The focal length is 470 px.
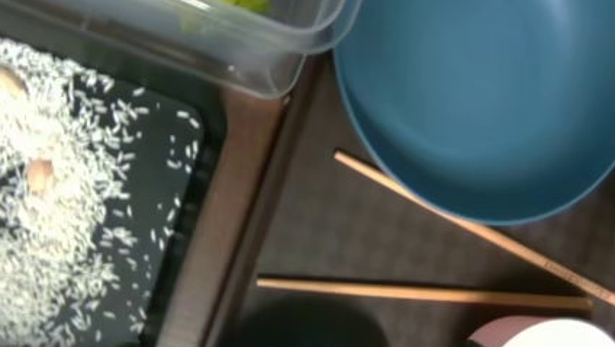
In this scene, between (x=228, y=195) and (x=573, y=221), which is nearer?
(x=228, y=195)

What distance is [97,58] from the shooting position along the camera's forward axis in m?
0.26

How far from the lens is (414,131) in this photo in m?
0.31

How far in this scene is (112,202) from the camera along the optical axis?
262 mm

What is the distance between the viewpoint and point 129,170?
0.870 ft

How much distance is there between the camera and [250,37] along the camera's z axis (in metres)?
0.19

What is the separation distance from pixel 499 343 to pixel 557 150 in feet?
0.42

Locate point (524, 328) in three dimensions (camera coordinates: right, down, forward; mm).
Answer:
(129, 93, 279)

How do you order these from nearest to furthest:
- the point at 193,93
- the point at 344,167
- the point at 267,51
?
the point at 267,51
the point at 193,93
the point at 344,167

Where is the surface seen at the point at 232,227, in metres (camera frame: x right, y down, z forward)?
(-0.045, 0.032, 0.280)

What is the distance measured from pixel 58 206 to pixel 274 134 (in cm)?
12.9

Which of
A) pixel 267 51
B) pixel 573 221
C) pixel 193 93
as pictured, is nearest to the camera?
pixel 267 51

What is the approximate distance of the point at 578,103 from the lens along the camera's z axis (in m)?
0.32

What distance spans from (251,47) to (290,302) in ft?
0.50

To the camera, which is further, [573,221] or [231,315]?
[573,221]

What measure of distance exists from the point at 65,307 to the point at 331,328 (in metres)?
0.16

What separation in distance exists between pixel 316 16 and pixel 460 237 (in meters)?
0.19

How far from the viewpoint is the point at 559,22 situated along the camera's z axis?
0.32 m

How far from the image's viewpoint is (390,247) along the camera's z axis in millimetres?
304

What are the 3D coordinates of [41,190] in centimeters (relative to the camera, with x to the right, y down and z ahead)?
(-14.6, 1.0, 25.2)

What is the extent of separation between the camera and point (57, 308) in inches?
10.00

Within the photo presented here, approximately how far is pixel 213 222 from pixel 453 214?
0.448ft

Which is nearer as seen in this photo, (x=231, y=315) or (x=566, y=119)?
(x=231, y=315)
